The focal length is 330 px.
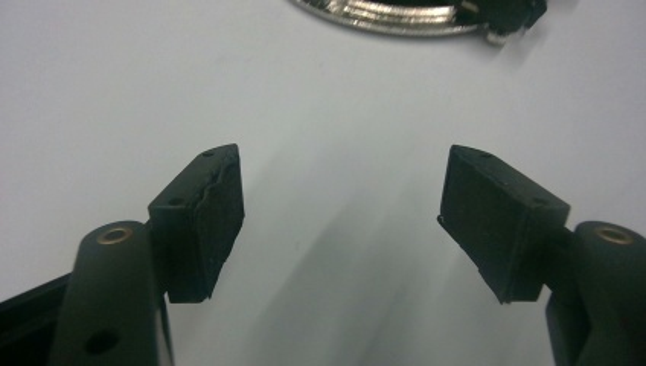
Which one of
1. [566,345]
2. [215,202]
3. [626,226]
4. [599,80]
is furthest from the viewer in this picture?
[599,80]

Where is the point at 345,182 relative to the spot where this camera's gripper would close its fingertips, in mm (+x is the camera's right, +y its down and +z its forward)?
(5, 4, 37)

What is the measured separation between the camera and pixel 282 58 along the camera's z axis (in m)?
0.19

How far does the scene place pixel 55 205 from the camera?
157 millimetres

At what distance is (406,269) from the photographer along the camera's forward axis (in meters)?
0.12

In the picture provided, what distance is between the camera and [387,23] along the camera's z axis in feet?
0.63

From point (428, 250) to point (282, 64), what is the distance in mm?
129

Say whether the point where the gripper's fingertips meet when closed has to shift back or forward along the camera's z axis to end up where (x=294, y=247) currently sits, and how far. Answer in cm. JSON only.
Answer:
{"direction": "forward", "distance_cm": 2.4}

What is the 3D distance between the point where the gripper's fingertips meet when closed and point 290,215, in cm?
4.1

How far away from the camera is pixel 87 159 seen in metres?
0.17

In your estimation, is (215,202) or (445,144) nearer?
(215,202)

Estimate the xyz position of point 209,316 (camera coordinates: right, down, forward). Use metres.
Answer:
(-0.042, 0.049, 0.122)

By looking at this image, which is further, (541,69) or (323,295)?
(541,69)

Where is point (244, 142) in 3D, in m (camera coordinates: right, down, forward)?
(-0.039, -0.020, 0.162)

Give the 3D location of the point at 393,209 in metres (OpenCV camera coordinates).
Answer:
(0.029, 0.011, 0.135)

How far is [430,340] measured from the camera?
0.359 feet

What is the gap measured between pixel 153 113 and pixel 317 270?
5.03 inches

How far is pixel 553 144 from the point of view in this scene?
14.2 cm

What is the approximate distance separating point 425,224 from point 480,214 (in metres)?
0.04

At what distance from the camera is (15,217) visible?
156 millimetres

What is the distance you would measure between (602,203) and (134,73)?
245mm

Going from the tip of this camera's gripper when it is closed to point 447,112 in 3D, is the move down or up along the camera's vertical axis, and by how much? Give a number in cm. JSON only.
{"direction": "up", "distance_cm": 2.9}

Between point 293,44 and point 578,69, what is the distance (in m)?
0.15

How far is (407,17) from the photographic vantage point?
0.19 meters

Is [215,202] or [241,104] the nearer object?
[215,202]

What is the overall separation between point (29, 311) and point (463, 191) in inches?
4.10

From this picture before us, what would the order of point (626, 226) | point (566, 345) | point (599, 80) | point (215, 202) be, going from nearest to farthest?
point (566, 345)
point (215, 202)
point (626, 226)
point (599, 80)
